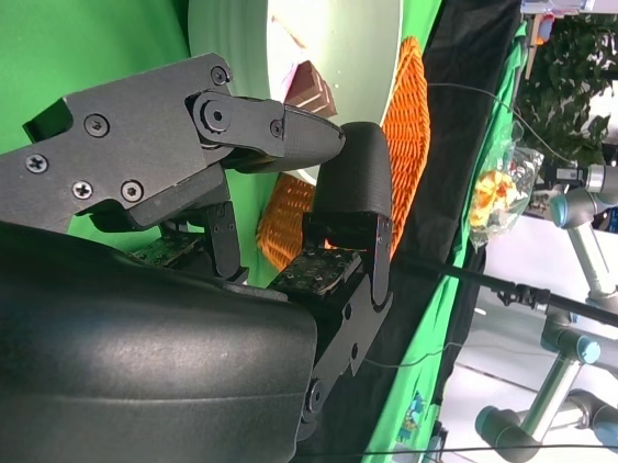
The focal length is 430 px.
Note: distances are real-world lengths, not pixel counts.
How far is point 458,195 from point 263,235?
718 millimetres

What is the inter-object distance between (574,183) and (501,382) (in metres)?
0.941

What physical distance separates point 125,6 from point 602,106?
4.476 m

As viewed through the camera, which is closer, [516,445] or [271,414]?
[271,414]

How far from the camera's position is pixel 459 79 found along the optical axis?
1051 mm

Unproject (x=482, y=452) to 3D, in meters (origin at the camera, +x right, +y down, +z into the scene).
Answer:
(0.666, 0.850, 1.625)

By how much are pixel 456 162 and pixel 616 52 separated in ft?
12.572

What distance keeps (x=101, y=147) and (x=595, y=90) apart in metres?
4.596

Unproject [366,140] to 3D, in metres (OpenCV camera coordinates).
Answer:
(0.022, -0.035, 0.163)

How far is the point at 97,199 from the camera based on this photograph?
0.298 ft

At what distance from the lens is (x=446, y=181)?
3.280 ft

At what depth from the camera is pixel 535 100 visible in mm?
3819

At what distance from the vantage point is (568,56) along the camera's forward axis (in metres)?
3.696

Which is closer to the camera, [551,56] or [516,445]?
[516,445]

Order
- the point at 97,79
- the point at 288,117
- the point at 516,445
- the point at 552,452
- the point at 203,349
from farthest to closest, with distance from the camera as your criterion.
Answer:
the point at 552,452, the point at 516,445, the point at 97,79, the point at 288,117, the point at 203,349

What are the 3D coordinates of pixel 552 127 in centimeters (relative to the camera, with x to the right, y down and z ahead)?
(220.5, -94.0, 372.7)

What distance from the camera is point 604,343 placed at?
145.1cm

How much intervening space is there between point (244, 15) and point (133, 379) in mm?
189

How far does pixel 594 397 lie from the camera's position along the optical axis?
4.730 feet

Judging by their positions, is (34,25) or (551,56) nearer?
(34,25)

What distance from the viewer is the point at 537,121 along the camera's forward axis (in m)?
3.797

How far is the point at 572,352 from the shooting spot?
126.4cm

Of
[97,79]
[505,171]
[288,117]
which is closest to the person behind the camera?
[288,117]
